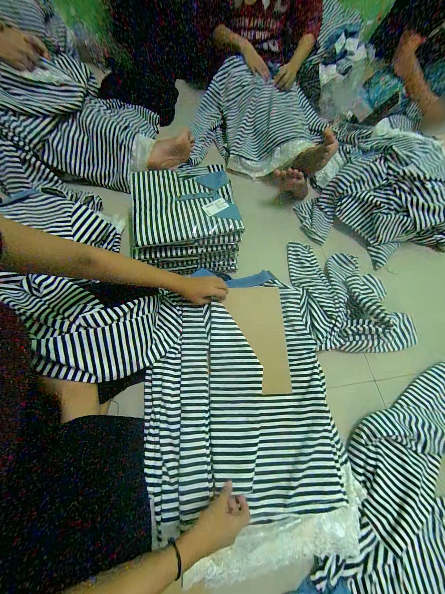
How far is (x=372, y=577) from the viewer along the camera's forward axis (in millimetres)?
374

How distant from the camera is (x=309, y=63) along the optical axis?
96.0 centimetres

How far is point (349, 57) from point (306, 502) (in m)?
1.617

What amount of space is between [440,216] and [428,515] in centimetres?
76.5

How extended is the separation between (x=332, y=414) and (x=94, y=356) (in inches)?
21.72

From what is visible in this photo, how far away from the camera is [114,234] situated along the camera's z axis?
63.1 centimetres

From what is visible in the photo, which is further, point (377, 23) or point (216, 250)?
point (377, 23)

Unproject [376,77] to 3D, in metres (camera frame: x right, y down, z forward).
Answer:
(0.720, -1.022, 0.975)

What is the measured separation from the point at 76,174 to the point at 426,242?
48.83 inches

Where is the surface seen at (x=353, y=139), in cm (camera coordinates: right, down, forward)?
(53.9, -64.9, 86.2)

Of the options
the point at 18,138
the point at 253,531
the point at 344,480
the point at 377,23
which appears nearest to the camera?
the point at 253,531

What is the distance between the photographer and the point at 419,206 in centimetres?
64.5

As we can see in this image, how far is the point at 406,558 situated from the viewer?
0.382 metres

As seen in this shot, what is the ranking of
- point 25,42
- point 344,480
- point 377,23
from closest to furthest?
point 344,480 → point 25,42 → point 377,23

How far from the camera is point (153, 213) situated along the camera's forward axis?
21.98 inches

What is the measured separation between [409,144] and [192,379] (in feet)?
3.236

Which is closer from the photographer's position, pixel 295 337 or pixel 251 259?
pixel 295 337

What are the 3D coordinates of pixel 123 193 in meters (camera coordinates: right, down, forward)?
(-0.361, -0.377, 0.761)

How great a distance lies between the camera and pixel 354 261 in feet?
2.248

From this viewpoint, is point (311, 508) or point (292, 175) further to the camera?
point (292, 175)

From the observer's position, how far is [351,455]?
45.8 centimetres

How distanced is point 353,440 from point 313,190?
0.836 metres

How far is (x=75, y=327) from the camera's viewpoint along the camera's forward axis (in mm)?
410
